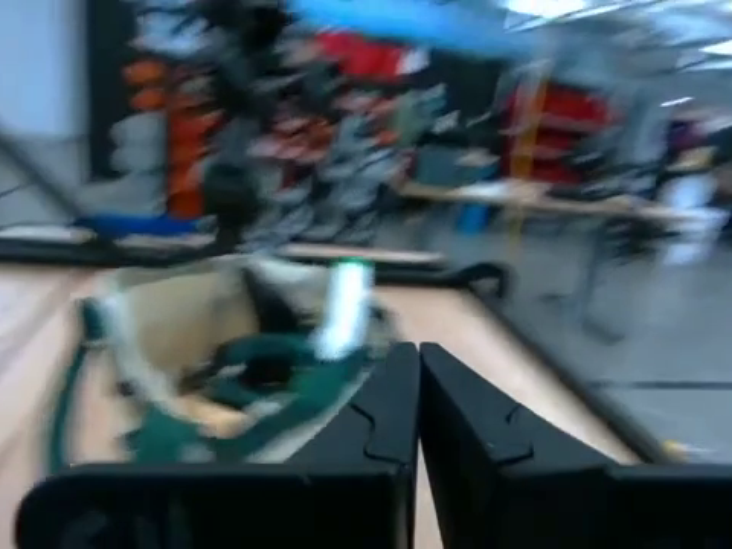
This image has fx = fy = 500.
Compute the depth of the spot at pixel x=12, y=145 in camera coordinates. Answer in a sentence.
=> The spot at pixel x=12, y=145 lies at roughly 0.59 m from the camera.
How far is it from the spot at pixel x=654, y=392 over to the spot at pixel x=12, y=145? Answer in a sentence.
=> From the spot at pixel x=654, y=392 to the spot at pixel x=12, y=145 it is 2.52 m.
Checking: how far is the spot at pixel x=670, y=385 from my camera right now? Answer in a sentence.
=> The estimated depth of the spot at pixel x=670, y=385 from the camera is 2.34 m.
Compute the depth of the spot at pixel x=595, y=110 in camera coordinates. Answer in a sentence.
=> The estimated depth of the spot at pixel x=595, y=110 from the camera is 4.17 m.
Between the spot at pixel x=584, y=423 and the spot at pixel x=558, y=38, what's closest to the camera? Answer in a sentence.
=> For the spot at pixel x=584, y=423 versus the spot at pixel x=558, y=38, closer to the camera is the spot at pixel x=584, y=423.
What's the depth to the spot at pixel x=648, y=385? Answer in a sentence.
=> The spot at pixel x=648, y=385 sits 2.32 m from the camera.
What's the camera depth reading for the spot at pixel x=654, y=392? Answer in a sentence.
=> The z-distance from the camera to the spot at pixel x=654, y=392 is 2.26 m.
